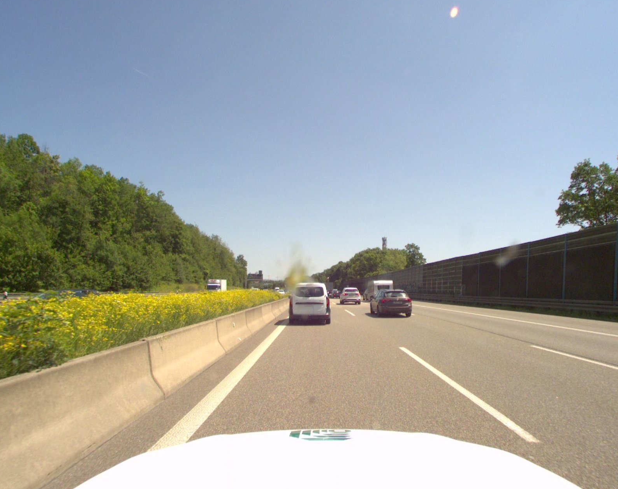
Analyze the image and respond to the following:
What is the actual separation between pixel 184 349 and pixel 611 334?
13.1 m

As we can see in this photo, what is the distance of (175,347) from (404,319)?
567 inches

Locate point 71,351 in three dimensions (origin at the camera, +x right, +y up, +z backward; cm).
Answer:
(-235, -105, -368)

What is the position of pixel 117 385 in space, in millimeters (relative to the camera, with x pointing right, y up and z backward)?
(-2232, -1619, -4284)

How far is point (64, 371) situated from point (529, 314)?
77.5 ft

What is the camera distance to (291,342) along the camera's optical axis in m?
10.6

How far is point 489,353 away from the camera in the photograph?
27.7 feet

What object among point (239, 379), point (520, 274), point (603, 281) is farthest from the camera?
point (520, 274)

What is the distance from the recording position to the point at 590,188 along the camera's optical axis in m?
45.4

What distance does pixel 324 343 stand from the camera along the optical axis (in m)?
10.4

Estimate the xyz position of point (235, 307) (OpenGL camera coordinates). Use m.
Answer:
(-2.19, -1.86, -11.17)

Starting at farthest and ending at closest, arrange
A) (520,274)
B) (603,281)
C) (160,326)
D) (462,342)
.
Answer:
(520,274), (603,281), (462,342), (160,326)

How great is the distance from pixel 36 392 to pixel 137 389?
1.60m

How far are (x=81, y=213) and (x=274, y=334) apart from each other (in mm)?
54789

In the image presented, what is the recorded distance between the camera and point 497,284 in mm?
31563

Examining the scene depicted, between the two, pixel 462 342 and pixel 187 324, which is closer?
pixel 187 324

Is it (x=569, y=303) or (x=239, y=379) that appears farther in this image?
(x=569, y=303)

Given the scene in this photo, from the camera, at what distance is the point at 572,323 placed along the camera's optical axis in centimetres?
1563

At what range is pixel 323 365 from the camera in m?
7.37

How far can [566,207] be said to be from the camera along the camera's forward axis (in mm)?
45620

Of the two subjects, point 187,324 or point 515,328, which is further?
point 515,328

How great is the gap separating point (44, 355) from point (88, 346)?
2.97 feet

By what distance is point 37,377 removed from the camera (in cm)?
313
